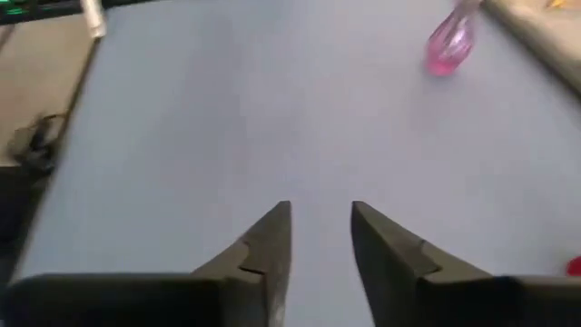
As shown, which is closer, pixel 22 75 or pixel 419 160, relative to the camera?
pixel 419 160

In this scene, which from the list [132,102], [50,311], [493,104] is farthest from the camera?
[132,102]

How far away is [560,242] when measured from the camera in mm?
297

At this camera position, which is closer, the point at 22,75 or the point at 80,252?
the point at 80,252

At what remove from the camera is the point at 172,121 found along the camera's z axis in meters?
0.433

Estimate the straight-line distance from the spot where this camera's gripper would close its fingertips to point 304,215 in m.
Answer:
0.227

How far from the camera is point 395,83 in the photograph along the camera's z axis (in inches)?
17.62

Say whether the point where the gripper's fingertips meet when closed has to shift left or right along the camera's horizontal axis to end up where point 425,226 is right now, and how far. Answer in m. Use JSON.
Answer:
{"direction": "right", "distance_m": 0.131}

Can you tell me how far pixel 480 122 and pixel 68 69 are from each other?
2.257 feet

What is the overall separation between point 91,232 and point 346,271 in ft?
0.968

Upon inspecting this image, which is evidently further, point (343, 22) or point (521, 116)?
point (343, 22)

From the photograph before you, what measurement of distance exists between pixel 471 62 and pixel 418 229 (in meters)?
0.313

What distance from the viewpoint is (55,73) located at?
20.64 inches

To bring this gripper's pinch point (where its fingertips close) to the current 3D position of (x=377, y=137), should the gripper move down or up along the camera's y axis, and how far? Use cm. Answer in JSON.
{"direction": "up", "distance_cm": 5.5}

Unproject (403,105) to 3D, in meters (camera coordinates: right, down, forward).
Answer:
(0.156, -0.085, 0.419)

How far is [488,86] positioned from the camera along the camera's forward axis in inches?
16.91

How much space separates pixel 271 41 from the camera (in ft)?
1.745

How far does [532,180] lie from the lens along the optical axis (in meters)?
0.339

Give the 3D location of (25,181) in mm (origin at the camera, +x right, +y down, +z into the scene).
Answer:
(-354, 21, 380)

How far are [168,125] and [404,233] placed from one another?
1.372ft

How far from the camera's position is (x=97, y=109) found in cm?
45.9

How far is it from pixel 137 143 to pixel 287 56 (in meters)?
0.277

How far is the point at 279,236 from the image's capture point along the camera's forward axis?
76 millimetres

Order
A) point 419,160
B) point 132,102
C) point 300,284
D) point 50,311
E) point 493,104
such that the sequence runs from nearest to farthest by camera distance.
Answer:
1. point 50,311
2. point 300,284
3. point 419,160
4. point 493,104
5. point 132,102

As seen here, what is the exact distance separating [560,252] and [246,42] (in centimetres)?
53.4

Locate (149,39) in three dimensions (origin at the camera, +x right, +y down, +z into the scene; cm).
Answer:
(-28.3, -24.4, 56.4)

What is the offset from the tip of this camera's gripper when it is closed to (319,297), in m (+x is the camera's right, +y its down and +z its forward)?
(0.013, 0.110, 0.174)
